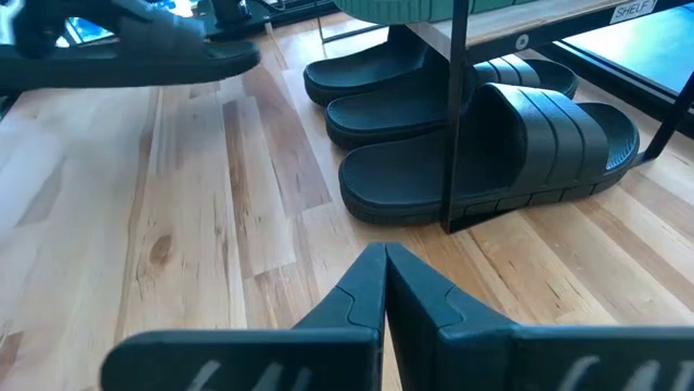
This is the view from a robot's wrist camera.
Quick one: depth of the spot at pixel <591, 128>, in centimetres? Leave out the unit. 26.3
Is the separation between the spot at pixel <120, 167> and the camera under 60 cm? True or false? true
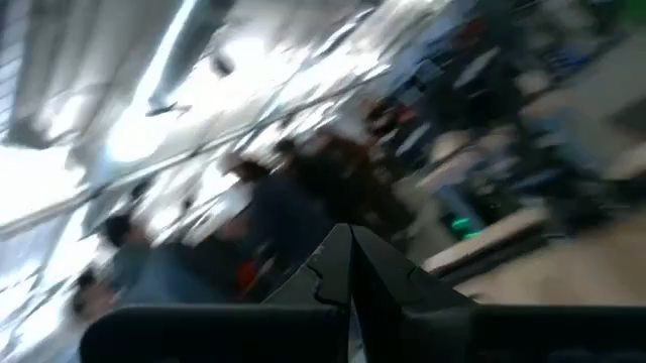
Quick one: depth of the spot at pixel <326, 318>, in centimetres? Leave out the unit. 3.4
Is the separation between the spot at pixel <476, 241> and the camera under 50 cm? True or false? false
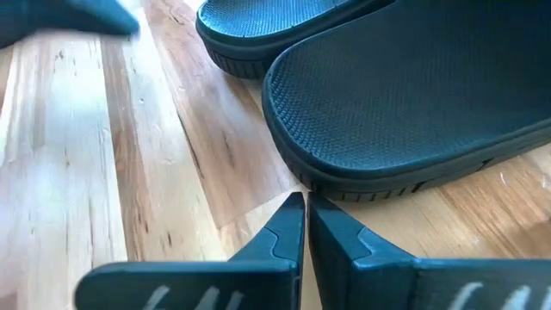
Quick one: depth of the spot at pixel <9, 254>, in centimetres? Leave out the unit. 14.4
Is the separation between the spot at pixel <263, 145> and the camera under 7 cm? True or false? false
